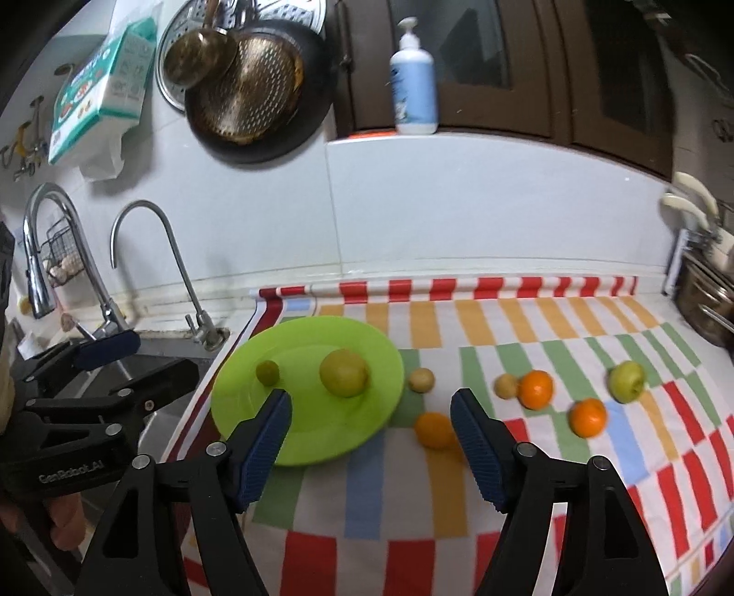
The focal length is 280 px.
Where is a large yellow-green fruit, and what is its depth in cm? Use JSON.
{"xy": [344, 372], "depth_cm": 26.9}
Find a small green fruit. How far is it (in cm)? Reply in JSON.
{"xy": [267, 372], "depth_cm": 30.1}
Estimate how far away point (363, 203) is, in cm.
38.0
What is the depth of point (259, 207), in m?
0.387
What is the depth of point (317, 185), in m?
0.367
